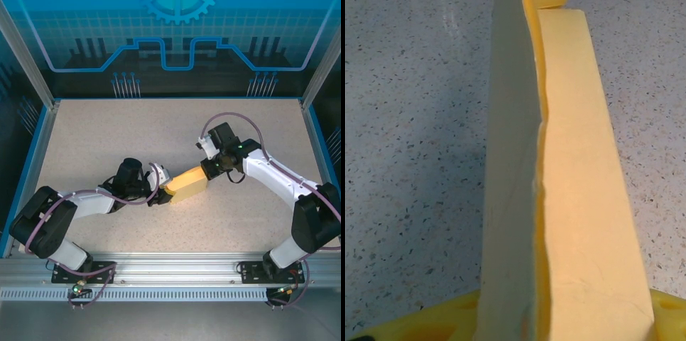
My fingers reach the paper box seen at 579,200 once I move 0.003 metres right, 0.035 metres up and 0.002 metres forward.
